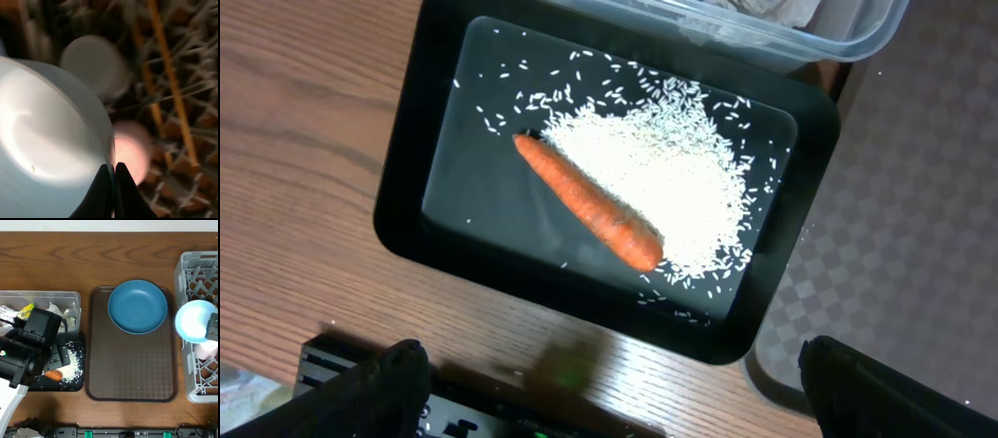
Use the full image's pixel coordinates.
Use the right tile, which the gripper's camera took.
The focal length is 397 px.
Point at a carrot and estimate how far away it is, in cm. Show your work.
Pixel: (583, 218)
Edge pixels: (516, 133), (658, 262)
Apparent span = sqrt((658 - 516)^2 + (262 - 133)^2) = 192 px
Actual span ≈ 13.5 cm
Depth = focal length * actual span / apparent span = 397 * 13.5 / 192 = 27.9 cm
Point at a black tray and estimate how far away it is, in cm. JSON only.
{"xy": [451, 183], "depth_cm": 29.9}
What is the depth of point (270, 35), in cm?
29.8
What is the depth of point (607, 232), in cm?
26.7
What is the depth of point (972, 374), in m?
0.28
